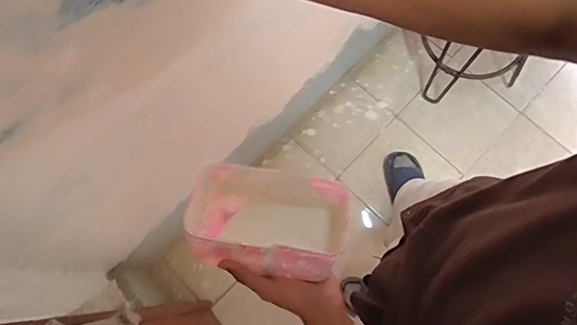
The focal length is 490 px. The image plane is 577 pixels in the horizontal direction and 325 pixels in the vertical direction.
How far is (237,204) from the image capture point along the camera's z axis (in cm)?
63.9

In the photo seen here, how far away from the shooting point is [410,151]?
166.2cm

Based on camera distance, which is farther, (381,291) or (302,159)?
(302,159)

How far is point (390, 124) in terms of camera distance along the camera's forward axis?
1678 millimetres

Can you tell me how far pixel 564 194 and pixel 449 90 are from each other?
1.378 meters

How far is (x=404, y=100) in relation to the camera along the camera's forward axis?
1.691 meters

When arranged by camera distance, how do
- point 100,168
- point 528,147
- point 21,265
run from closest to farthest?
point 21,265 → point 100,168 → point 528,147

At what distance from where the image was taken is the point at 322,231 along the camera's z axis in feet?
2.038

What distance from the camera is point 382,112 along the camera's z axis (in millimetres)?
1688

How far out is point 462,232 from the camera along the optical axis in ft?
1.534

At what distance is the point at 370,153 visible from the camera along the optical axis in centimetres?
166.4

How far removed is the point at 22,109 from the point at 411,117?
1.298m

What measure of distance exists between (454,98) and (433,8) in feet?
4.395

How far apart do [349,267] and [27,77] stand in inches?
44.72

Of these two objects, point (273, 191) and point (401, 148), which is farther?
point (401, 148)

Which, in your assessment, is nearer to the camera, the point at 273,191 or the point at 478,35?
the point at 478,35

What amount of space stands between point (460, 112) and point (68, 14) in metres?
1.375

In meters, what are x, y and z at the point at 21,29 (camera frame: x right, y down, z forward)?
(-0.295, -0.147, 0.544)

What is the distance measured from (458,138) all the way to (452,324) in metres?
1.334

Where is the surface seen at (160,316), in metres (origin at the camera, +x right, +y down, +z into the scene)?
(-0.285, 0.343, 1.095)

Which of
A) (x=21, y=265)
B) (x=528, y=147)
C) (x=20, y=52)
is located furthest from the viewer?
(x=528, y=147)

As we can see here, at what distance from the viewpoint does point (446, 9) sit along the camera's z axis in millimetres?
408

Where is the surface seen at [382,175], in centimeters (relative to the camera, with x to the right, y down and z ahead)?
(31.5, 4.2, 164.1)
